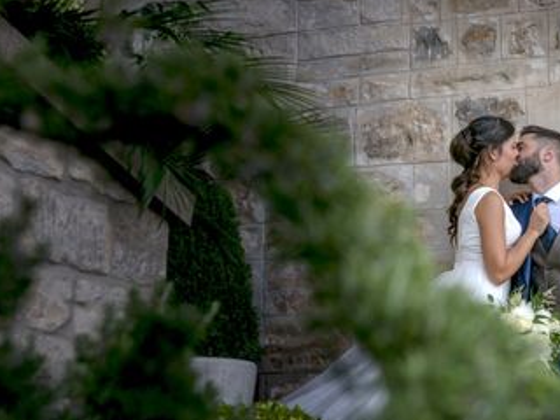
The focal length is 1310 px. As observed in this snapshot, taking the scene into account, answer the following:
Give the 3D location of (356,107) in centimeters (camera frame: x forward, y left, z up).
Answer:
(630, -37, 49)

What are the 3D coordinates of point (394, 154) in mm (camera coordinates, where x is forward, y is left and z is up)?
(6189, -544, 261)

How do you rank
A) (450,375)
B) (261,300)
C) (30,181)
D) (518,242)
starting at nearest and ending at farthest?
(450,375) < (30,181) < (518,242) < (261,300)

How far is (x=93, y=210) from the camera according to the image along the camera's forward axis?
3.54 metres

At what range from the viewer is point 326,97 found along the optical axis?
251 inches

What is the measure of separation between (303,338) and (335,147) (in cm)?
564

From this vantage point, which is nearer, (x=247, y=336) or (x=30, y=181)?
(x=30, y=181)

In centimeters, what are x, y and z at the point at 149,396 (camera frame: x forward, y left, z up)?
(85, 8, -12)

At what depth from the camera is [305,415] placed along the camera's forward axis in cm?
434

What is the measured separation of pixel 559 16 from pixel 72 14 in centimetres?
248

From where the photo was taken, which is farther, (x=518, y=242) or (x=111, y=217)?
(x=518, y=242)

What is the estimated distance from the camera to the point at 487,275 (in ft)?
17.7

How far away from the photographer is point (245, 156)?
751 mm

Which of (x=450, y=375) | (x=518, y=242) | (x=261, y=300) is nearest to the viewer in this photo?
(x=450, y=375)

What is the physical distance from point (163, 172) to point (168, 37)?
5.85 feet

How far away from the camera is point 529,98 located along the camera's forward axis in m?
5.95

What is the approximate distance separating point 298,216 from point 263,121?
2.7 inches

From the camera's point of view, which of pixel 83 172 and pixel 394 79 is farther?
pixel 394 79

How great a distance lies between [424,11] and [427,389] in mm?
5733

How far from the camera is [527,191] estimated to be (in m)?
5.77

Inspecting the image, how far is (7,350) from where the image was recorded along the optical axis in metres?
0.94

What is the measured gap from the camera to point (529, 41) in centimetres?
600

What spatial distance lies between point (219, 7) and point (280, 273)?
1429 millimetres
